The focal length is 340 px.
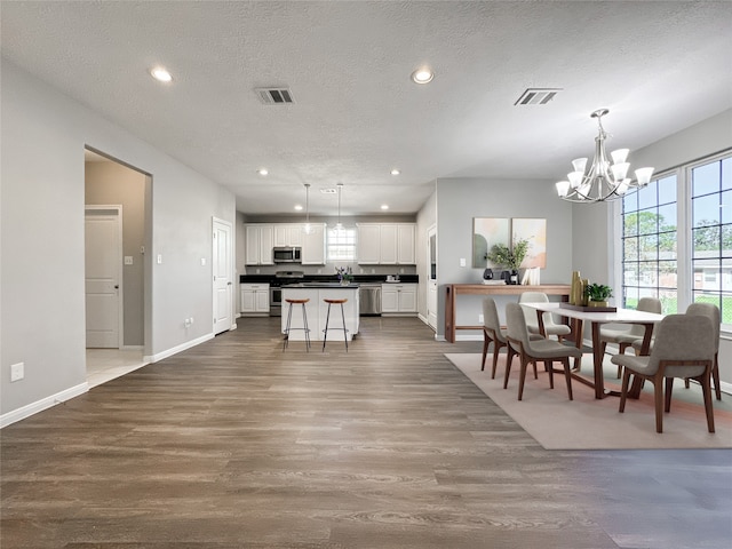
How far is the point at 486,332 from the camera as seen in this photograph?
3959 millimetres

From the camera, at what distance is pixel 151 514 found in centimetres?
155

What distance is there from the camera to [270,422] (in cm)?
253

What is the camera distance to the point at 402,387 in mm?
3350

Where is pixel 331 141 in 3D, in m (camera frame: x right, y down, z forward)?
(-0.42, -1.61, 4.11)

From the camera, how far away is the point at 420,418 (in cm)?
261

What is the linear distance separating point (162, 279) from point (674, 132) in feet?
21.1

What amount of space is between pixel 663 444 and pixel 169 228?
552cm

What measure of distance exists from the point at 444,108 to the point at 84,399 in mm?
4217

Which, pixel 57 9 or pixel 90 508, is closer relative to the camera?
pixel 90 508

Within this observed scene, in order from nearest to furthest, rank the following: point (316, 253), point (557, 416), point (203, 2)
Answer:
1. point (203, 2)
2. point (557, 416)
3. point (316, 253)

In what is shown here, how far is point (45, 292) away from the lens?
2812mm

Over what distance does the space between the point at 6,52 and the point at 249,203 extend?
538 cm

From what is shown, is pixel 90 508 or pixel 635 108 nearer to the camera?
pixel 90 508

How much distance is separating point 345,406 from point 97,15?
317 centimetres

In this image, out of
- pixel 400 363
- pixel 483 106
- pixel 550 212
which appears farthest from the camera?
pixel 550 212

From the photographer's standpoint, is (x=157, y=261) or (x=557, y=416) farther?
(x=157, y=261)

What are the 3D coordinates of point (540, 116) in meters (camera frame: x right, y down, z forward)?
(1.76, -1.60, 3.43)

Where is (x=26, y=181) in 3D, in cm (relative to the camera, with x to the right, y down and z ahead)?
(-265, -73, 266)

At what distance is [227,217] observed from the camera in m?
6.62

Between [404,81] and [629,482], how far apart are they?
10.1 feet

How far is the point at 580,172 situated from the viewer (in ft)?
11.2

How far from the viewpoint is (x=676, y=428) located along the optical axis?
245 cm
